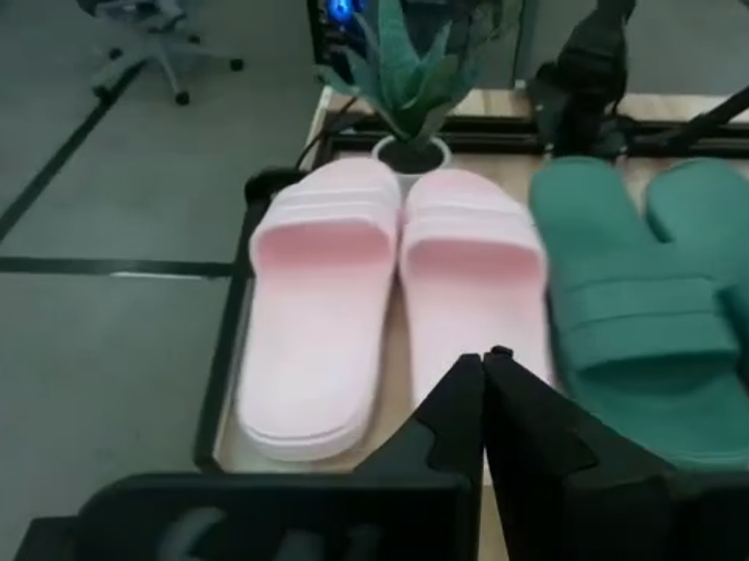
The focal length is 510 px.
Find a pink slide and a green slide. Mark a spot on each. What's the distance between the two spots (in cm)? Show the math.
Pink slide: at (325, 234), depth: about 32.3 cm
Green slide: at (643, 337), depth: about 28.6 cm
Offset across the image: about 19.8 cm
Depth offset = 32.3 - 28.6 = 3.7 cm
Distance = sqrt(offset across the image^2 + depth offset^2) = sqrt(19.8^2 + 3.7^2) = 20.1 cm
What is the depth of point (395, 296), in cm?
34.5
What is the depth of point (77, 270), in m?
1.645
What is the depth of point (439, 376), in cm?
29.0
